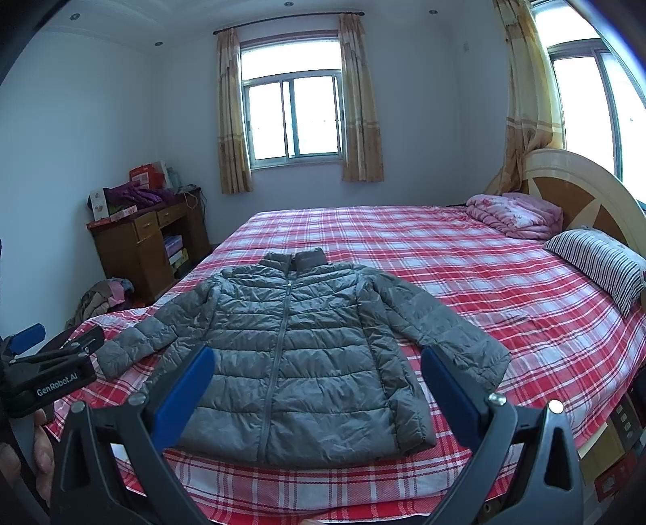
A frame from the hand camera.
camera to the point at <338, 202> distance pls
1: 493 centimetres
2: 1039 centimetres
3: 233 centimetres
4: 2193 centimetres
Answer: 3
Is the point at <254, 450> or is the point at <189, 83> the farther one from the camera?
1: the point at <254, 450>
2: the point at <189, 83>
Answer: 2
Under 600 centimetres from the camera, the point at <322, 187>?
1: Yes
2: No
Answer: 1
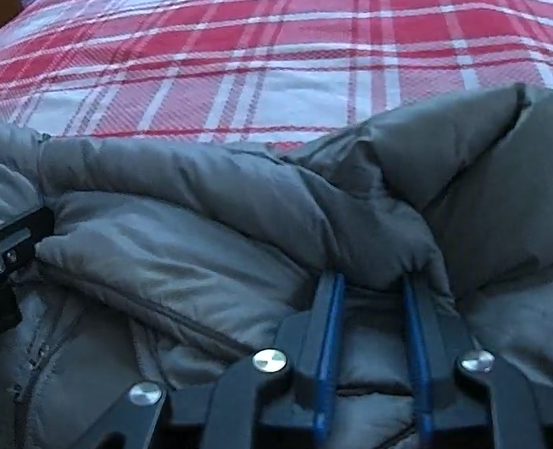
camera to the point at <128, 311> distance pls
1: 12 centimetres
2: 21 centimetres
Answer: 1
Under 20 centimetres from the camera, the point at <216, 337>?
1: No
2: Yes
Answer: 2
